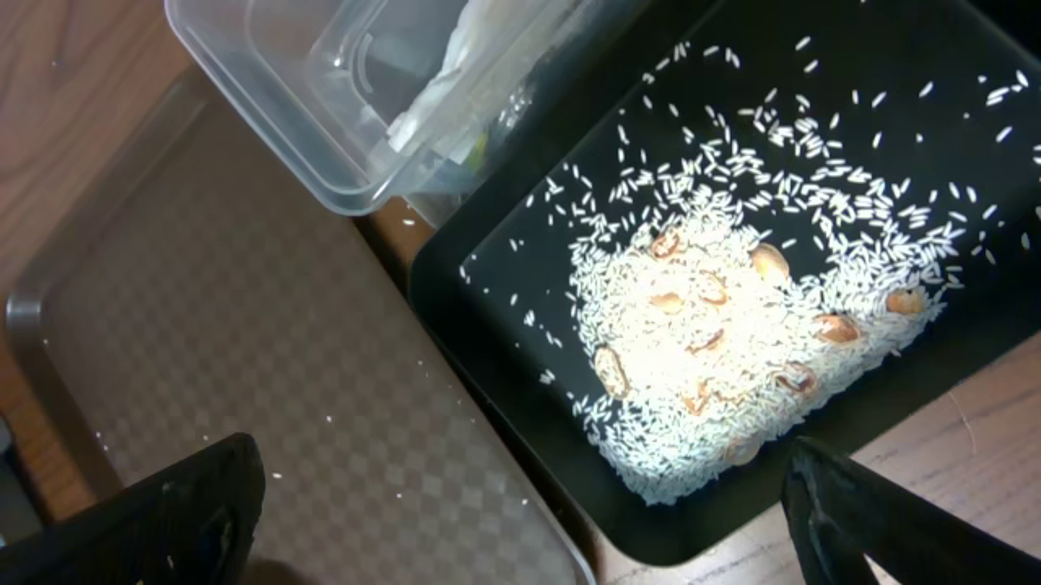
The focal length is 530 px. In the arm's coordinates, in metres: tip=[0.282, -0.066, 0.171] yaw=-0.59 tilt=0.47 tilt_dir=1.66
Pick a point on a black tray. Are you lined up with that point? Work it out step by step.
Black tray: at (659, 533)
Going straight down, the gripper lands at: (624, 336)
Gap right in the picture: about 0.019 m
Gap up in the picture: about -0.095 m
Picture right, in the arm's axes = (cos(yaw), sin(yaw)) = (cos(-0.59), sin(-0.59)) = (0.831, -0.556)
Picture up, in the arm's axes = (-sin(yaw), cos(yaw)) = (0.556, 0.831)
Move = gap right * picture right + gap up * picture up = 0.019 * (0.831, -0.556) + (-0.095) * (0.556, 0.831) = (-0.037, -0.090) m
Goal = tip + move = (0.282, -0.066) + (-0.037, -0.090) = (0.245, -0.156) m
Distance to move = sqrt((-0.037)^2 + (-0.090)^2) = 0.097 m
Lined up (within 0.02 m)? 0.097 >= 0.02, so no
